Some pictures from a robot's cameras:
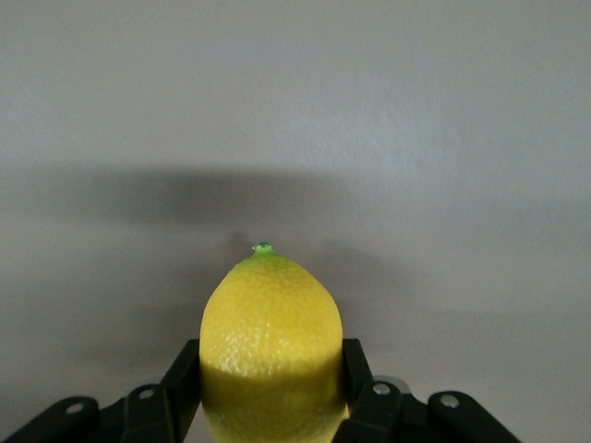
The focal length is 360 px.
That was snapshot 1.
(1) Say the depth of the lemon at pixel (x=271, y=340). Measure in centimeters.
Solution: The lemon at pixel (x=271, y=340) sits about 12.4 centimeters away.
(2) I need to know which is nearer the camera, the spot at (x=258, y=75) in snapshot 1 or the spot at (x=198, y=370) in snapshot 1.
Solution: The spot at (x=198, y=370) in snapshot 1 is nearer the lens.
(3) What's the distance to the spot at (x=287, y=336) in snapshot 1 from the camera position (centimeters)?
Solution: Estimated at 12.5 centimeters.
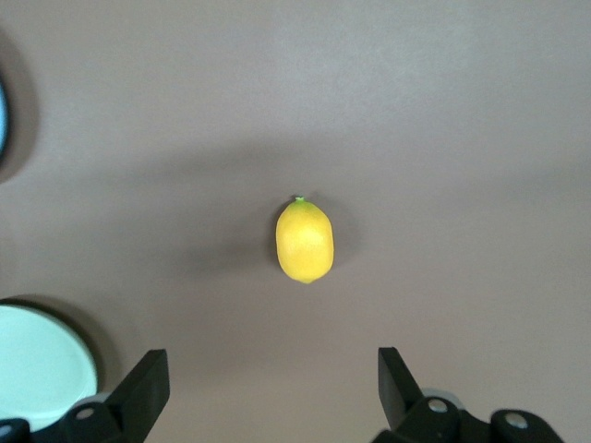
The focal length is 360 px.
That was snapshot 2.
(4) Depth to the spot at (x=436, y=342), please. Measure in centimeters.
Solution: 45.4 centimeters or so.
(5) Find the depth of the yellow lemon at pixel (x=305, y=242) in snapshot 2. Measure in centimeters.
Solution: Maybe 35.3 centimeters.
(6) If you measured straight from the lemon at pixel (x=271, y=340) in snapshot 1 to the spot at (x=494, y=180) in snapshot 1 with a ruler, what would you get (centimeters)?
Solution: Around 15.4 centimeters, point to point.
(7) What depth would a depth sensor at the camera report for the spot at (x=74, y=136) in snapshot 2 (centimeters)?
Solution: I'd estimate 37.9 centimeters.
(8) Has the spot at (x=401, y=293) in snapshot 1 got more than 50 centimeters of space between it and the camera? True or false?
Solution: False.
